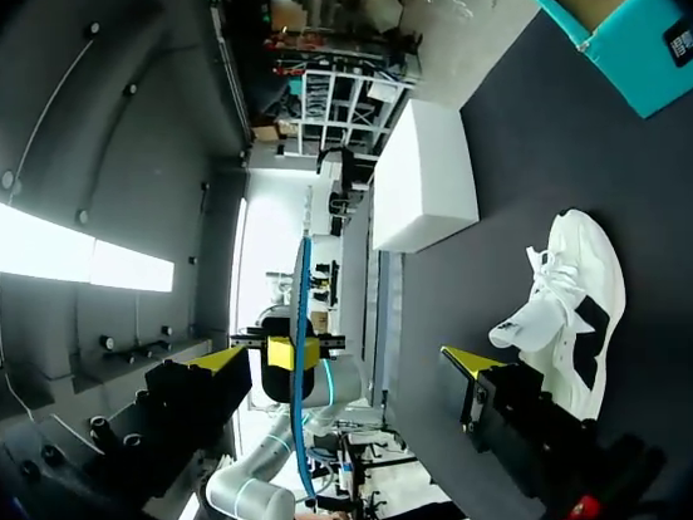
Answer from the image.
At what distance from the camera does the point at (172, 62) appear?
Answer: 6.9 ft
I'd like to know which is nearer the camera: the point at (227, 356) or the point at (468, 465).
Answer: The point at (227, 356)
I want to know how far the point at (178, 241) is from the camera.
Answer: 12.1 ft
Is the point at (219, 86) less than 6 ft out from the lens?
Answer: No
